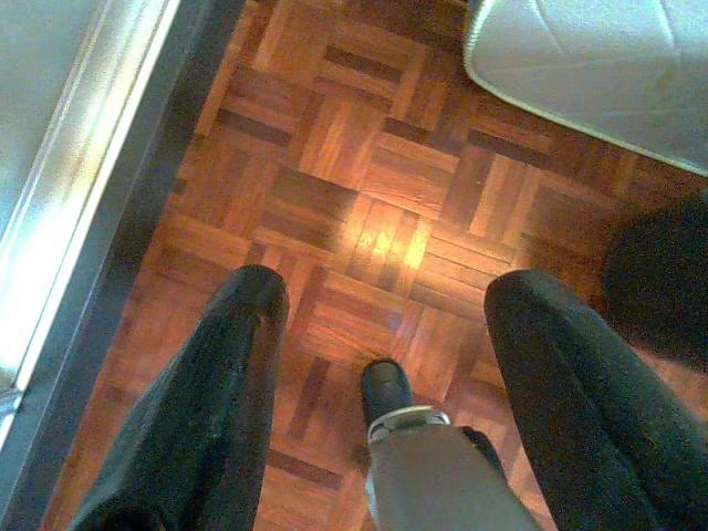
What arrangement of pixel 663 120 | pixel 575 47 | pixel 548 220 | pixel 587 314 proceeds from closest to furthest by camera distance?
1. pixel 587 314
2. pixel 575 47
3. pixel 663 120
4. pixel 548 220

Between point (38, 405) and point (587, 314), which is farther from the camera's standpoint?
point (38, 405)

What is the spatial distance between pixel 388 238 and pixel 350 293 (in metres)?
0.10

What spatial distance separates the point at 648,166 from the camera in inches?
25.93

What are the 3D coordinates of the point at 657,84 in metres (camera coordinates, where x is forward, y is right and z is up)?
(0.492, 0.325, 0.200)

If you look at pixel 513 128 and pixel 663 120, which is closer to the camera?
pixel 663 120

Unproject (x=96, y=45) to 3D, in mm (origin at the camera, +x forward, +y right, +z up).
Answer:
(521, -306, 258)

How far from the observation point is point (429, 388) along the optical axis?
64.7cm

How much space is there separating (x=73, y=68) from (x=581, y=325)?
24.17 inches

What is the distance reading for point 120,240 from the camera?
23.09 inches

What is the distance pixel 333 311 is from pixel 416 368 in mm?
144

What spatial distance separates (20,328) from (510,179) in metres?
0.67

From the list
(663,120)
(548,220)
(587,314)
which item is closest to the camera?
(587,314)

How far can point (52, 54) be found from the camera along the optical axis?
481 millimetres

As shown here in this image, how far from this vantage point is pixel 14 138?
1.558 feet

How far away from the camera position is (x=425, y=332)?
0.65 metres

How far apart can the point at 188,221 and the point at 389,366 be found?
356 mm

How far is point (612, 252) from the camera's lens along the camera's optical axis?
64.9cm

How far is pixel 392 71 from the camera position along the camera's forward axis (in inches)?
26.10

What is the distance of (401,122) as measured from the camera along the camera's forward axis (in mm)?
662

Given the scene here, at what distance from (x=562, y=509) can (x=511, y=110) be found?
2.194ft

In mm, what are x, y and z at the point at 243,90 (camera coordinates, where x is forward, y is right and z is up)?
(665, -171, 262)

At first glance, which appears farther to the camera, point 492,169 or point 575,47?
point 492,169
